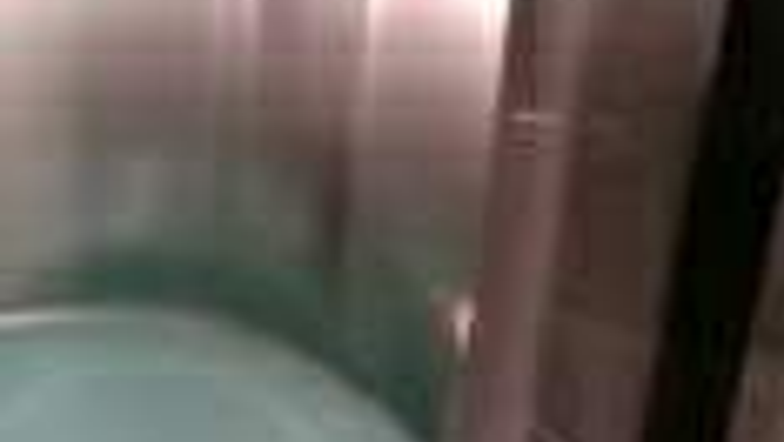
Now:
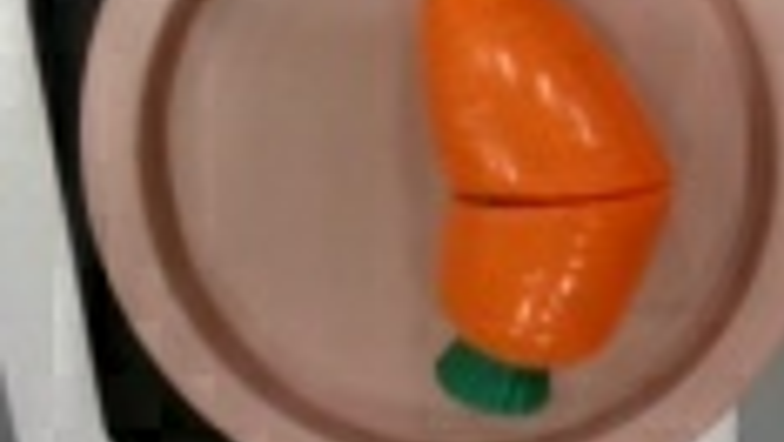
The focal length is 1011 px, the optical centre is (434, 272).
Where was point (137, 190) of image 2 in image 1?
out of view
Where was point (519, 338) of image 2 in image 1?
out of view
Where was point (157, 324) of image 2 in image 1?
out of view
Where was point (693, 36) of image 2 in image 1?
out of view
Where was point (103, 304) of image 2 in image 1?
out of view
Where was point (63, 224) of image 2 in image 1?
out of view
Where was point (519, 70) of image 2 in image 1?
out of view
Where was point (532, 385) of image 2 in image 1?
out of view
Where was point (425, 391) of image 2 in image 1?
out of view
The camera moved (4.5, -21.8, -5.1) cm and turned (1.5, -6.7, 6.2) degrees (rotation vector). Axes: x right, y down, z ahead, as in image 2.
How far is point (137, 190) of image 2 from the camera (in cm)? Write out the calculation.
Same point in image 1: out of view, so can't triangulate
Estimated depth ≈ 18.3 cm
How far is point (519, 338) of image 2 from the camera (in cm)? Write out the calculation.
Same point in image 1: out of view, so can't triangulate
Estimated depth ≈ 16.1 cm
